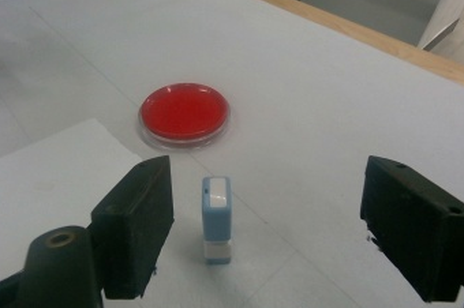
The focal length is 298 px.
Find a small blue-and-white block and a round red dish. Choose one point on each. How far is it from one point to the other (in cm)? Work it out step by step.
Small blue-and-white block: pixel (216, 218), depth ≈ 14.6 cm
Round red dish: pixel (186, 115), depth ≈ 26.0 cm
Gap across the image ≈ 7.7 cm
Depth gap = 26.0 - 14.6 = 11.4 cm
Straight-line distance = √(gap across the image² + depth gap²) = √(7.7² + 11.4²) = 13.8 cm
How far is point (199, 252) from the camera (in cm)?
18.9
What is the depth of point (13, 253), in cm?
18.3
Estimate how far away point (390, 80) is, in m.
0.34
